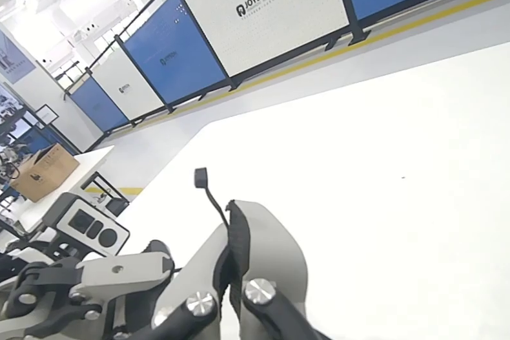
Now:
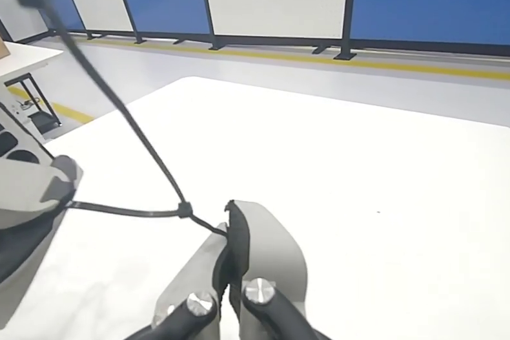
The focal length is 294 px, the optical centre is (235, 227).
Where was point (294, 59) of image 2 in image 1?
[308, 64]
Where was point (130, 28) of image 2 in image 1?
[161, 104]
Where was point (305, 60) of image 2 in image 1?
[319, 60]
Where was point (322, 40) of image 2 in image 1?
[330, 34]
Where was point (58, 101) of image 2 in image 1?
[123, 185]
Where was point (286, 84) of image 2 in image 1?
[308, 89]
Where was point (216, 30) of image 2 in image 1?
[230, 73]
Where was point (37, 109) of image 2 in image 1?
[110, 198]
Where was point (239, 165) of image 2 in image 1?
[262, 182]
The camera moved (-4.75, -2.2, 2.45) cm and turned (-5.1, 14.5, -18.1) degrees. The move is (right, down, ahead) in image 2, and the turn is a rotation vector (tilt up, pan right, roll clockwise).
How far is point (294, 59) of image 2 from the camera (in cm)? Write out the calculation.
Same point in image 1: (308, 64)
Lens distortion: small
With the camera's turn undone = (308, 64) rotated by (5.1, -14.5, 18.1) degrees = (286, 58)
Parallax in x = 286 - 294 = -8 px, too small to triangulate
Depth by eye ≈ 222.4 cm
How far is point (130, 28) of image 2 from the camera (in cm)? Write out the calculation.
Same point in image 1: (161, 104)
Lens distortion: small
With the camera's turn undone = (161, 104) rotated by (5.1, -14.5, 18.1) degrees = (125, 28)
Parallax in x = 125 - 130 = -5 px, too small to triangulate
Depth by eye ≈ 312.7 cm
